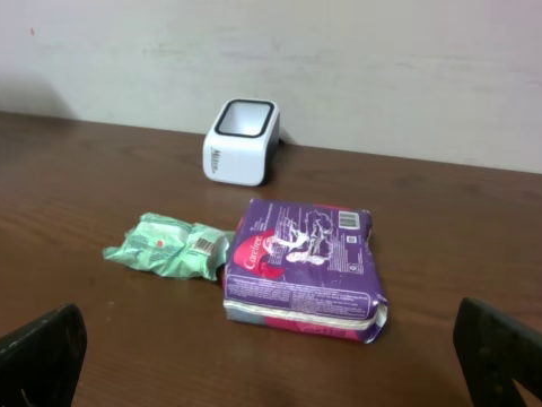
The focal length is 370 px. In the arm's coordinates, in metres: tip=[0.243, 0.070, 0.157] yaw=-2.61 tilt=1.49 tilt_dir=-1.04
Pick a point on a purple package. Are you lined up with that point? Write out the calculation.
Purple package: pixel (302, 276)
Going straight down, the gripper lands: below the image
Error right in the image ≈ 0.024 m
Error up in the image ≈ 0.147 m
Image right, in the arm's axes = (cos(yaw), sin(yaw)) = (cos(-2.61), sin(-2.61)) = (-0.862, -0.507)
Image up, in the arm's axes = (-sin(yaw), cos(yaw)) = (0.507, -0.862)
Move = error right × image right + error up × image up = 0.024 × (-0.862, -0.507) + 0.147 × (0.507, -0.862) = (0.054, -0.139) m
Goal = tip + move = (0.243, 0.070) + (0.054, -0.139) = (0.297, -0.069) m
Distance to move = √(0.054² + (-0.139)²) = 0.149 m
Lined up (within 0.02 m)? 0.149 ≥ 0.02, so no
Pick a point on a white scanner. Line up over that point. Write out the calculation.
White scanner: pixel (241, 140)
Going straight down, the gripper lands: below the image
Error right in the image ≈ -0.036 m
Error up in the image ≈ 0.389 m
Image right, in the arm's axes = (cos(yaw), sin(yaw)) = (cos(-2.61), sin(-2.61)) = (-0.862, -0.507)
Image up, in the arm's axes = (-sin(yaw), cos(yaw)) = (0.507, -0.862)
Move = error right × image right + error up × image up = -0.036 × (-0.862, -0.507) + 0.389 × (0.507, -0.862) = (0.228, -0.317) m
Goal = tip + move = (0.243, 0.070) + (0.228, -0.317) = (0.471, -0.247) m
Distance to move = √(0.228² + (-0.317)²) = 0.390 m
Lined up before moving (within 0.02 m)? 0.390 ≥ 0.02, so no
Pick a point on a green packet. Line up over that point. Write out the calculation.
Green packet: pixel (171, 248)
Going straight down, the gripper lands: below the image
Error right in the image ≈ -0.091 m
Error up in the image ≈ 0.209 m
Image right, in the arm's axes = (cos(yaw), sin(yaw)) = (cos(-2.61), sin(-2.61)) = (-0.862, -0.507)
Image up, in the arm's axes = (-sin(yaw), cos(yaw)) = (0.507, -0.862)
Move = error right × image right + error up × image up = -0.091 × (-0.862, -0.507) + 0.209 × (0.507, -0.862) = (0.184, -0.134) m
Goal = tip + move = (0.243, 0.070) + (0.184, -0.134) = (0.427, -0.064) m
Distance to move = √(0.184² + (-0.134)²) = 0.228 m
Lined up before moving (within 0.02 m)? 0.228 ≥ 0.02, so no
